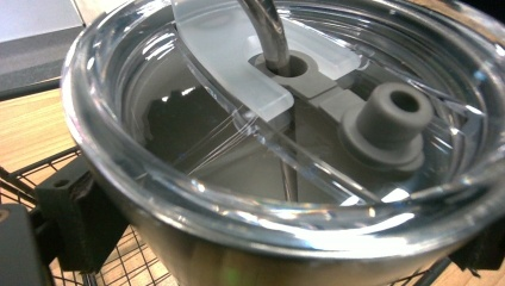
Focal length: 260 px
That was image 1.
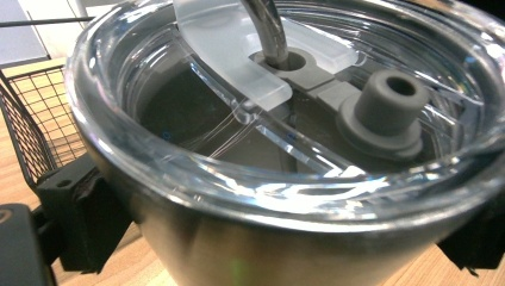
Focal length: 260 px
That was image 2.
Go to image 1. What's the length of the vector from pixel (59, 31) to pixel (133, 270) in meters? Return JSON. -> {"estimate_m": 1.667}
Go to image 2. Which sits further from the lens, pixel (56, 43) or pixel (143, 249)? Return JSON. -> {"estimate": "pixel (56, 43)"}
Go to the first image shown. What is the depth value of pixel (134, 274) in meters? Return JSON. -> {"estimate_m": 0.172}
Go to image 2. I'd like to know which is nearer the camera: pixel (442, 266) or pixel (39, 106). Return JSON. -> {"estimate": "pixel (442, 266)"}
